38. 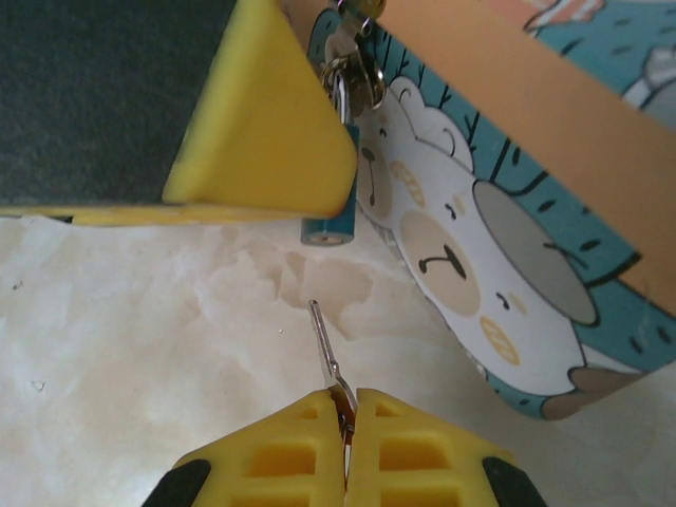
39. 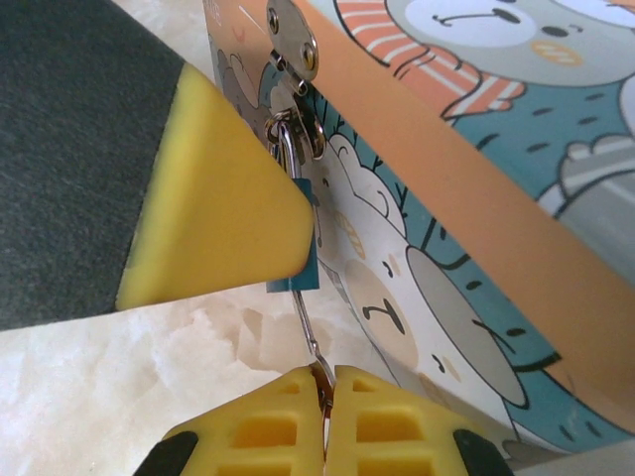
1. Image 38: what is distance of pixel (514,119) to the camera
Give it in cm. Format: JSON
{"answer_cm": 6.2}
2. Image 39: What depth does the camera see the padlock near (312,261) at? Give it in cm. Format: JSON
{"answer_cm": 8.4}
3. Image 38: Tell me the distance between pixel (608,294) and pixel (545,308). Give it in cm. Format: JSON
{"answer_cm": 1.3}
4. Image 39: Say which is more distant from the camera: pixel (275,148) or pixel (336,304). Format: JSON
{"answer": "pixel (336,304)"}
